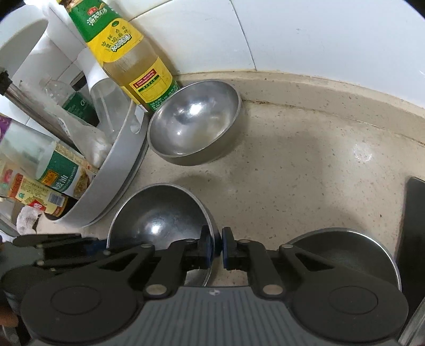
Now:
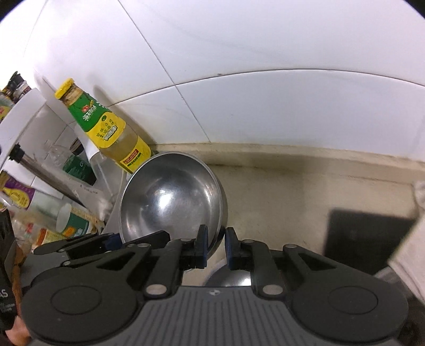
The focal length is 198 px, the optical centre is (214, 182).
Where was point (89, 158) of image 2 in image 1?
[91, 88]
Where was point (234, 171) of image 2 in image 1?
[284, 111]
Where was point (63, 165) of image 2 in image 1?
[61, 103]
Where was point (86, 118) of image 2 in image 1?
[91, 22]
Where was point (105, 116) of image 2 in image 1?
[117, 22]
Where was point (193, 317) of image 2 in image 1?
on the gripper
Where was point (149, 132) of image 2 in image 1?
[172, 57]
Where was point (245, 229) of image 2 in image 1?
[303, 187]
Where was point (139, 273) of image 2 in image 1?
on the gripper
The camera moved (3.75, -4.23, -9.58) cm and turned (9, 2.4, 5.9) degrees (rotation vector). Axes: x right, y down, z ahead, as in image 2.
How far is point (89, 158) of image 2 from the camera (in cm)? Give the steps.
Same point in image 1: (91, 88)
Lens distortion: too large to triangulate
Depth ≈ 35.6 cm
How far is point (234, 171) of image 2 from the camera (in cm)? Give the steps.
Same point in image 1: (284, 111)
Lens distortion: too large to triangulate
Depth ≈ 34.0 cm
